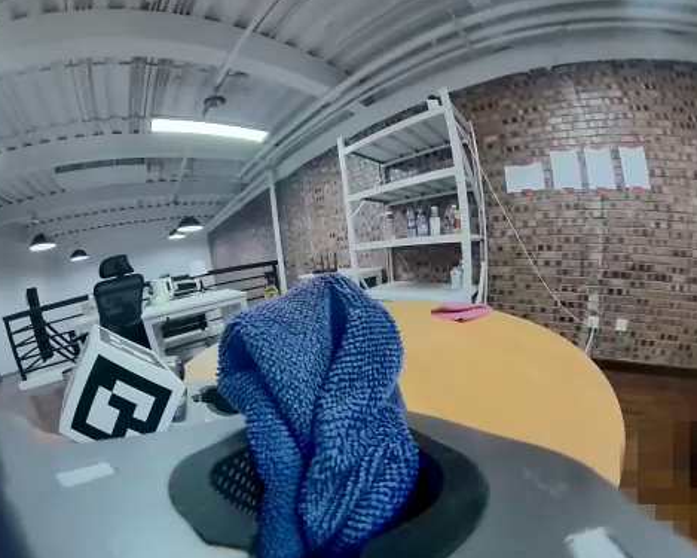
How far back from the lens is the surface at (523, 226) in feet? ~5.0 feet
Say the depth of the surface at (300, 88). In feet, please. ~5.9 feet
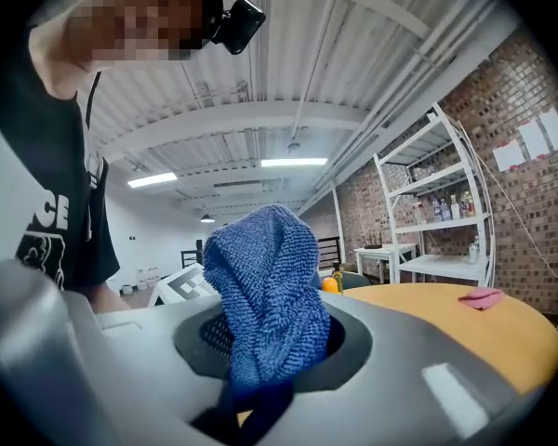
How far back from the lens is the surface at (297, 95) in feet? ~5.1 feet
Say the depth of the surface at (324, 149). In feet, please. ~9.4 feet
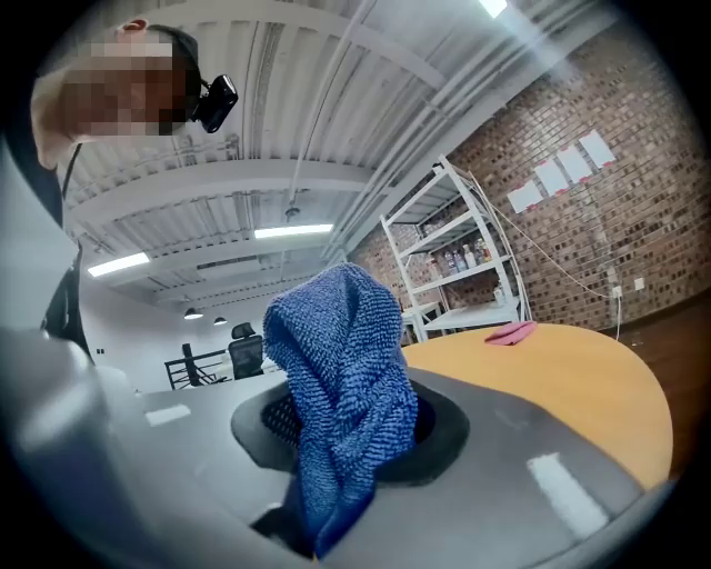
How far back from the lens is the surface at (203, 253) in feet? ~8.5 feet
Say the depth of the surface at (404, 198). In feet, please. ~7.7 feet
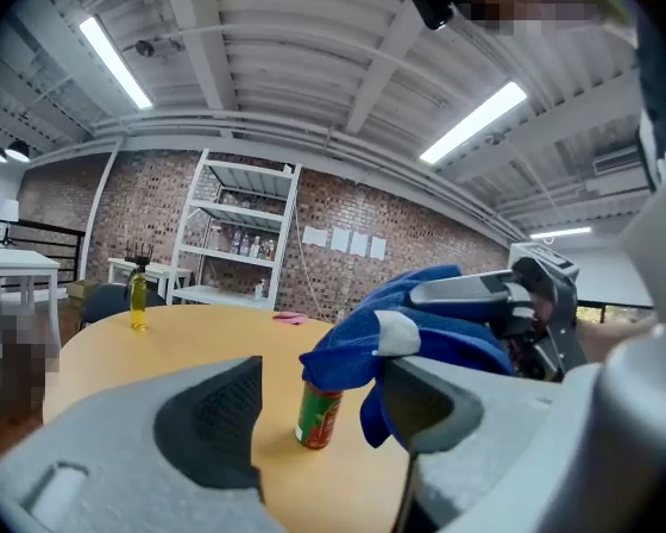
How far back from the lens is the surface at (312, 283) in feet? ~7.3 feet
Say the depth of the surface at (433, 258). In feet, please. ~8.9 feet
